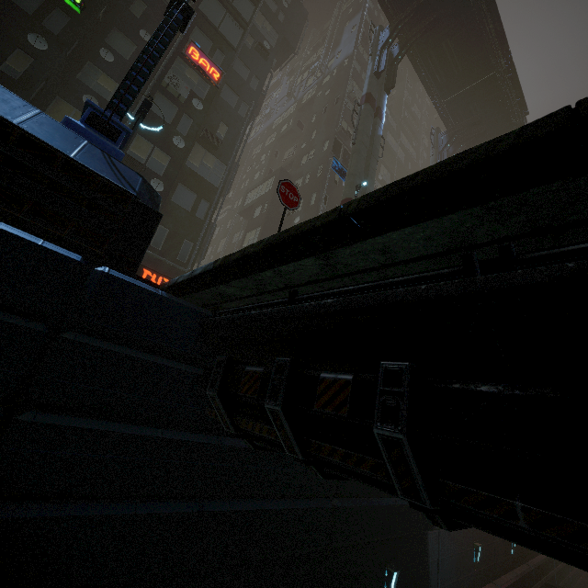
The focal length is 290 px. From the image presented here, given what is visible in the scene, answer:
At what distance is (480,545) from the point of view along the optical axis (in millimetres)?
11445

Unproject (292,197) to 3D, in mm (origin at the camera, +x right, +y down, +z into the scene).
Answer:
(-22, -1517, 4602)

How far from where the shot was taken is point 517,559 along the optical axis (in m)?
14.9

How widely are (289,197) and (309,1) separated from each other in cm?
5148

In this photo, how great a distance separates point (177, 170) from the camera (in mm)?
15477

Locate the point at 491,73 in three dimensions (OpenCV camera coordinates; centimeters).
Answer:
(1557, -1739, 2323)

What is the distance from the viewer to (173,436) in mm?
4301

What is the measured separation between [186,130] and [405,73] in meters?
42.7

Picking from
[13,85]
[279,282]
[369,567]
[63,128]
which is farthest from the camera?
[13,85]

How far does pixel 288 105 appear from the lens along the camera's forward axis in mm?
37625

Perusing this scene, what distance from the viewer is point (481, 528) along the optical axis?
2.19m

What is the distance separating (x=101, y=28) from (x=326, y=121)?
60.1 ft

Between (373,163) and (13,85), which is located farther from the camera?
(373,163)

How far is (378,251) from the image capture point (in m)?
2.60

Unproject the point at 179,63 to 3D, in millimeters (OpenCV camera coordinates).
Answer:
(-6426, -12929, 16516)

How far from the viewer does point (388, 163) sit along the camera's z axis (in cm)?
3884

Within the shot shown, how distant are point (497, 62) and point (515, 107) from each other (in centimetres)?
481

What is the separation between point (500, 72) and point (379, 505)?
30769 mm

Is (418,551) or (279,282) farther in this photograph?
(418,551)

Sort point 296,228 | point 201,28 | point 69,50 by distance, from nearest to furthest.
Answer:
1. point 296,228
2. point 69,50
3. point 201,28

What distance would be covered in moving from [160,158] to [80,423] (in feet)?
48.6

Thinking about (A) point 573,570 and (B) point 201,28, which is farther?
(A) point 573,570

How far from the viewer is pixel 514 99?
24.8 meters
